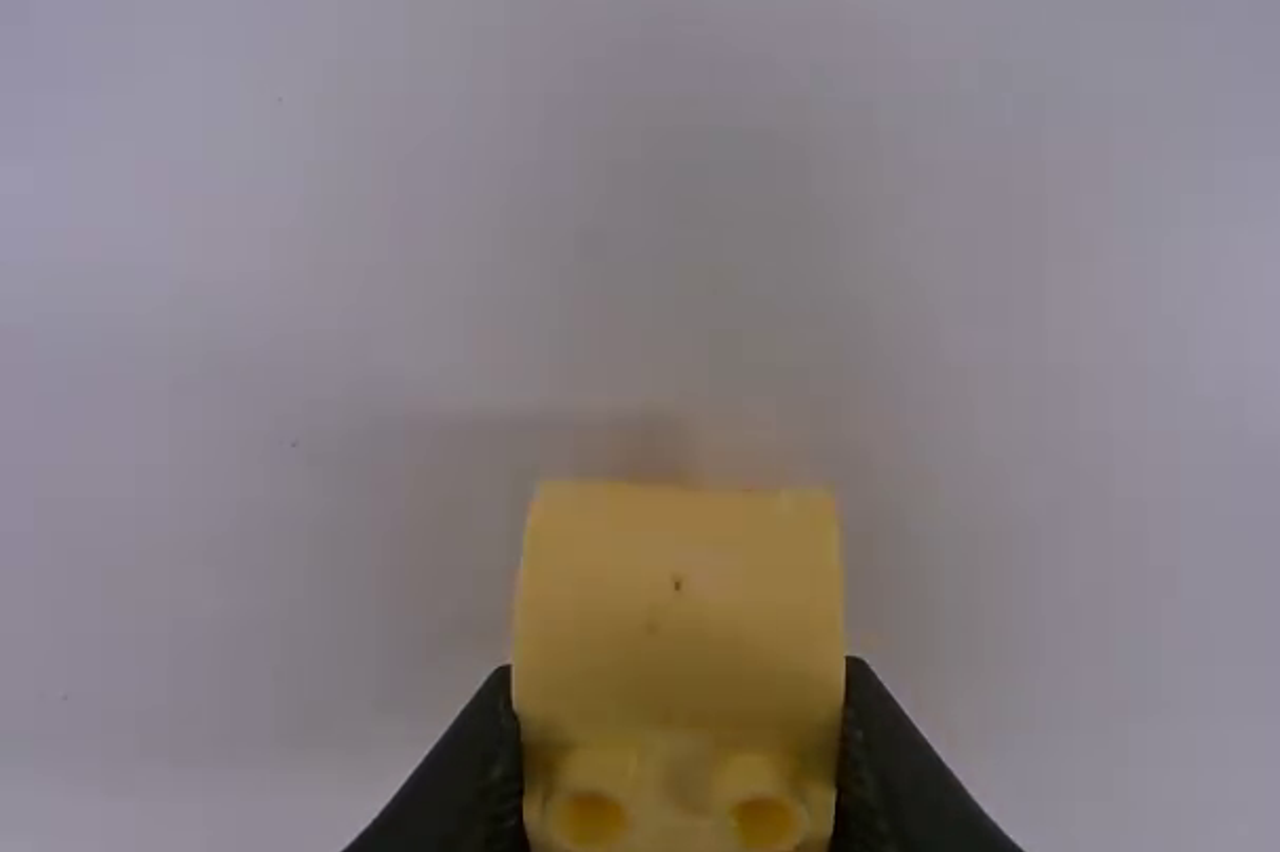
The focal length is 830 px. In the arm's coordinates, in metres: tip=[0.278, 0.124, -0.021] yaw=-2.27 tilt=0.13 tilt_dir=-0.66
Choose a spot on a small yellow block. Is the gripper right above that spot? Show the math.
Small yellow block: at (677, 608)
Spot straight below the gripper: (683, 709)
Gap right in the image ≈ 0.000 m
Gap up in the image ≈ 0.021 m
Image right, in the arm's axes = (cos(yaw), sin(yaw)) = (cos(-2.27), sin(-2.27)) = (-0.644, -0.765)
Image up, in the arm's axes = (-sin(yaw), cos(yaw)) = (0.765, -0.644)
Move = gap right × image right + gap up × image up = 0.000 × (-0.644, -0.765) + 0.021 × (0.765, -0.644) = (0.016, -0.014) m
Target = tip + move = (0.278, 0.124) + (0.016, -0.014) = (0.294, 0.110) m
Distance to move = √(0.016² + (-0.014)²) = 0.021 m
Lined up (within 0.02 m)? 0.021 ≥ 0.02, so no
